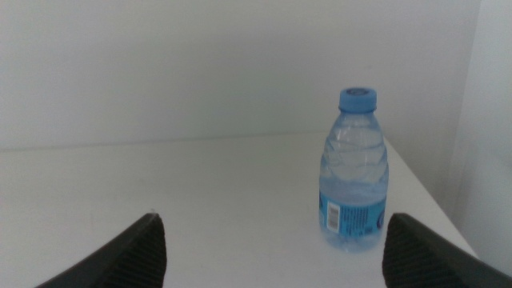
(1) What is the lateral distance, with direction, from the gripper tips to the bottle, in cm? Return JSON. Positive means left.
Solution: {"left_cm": -8.4}
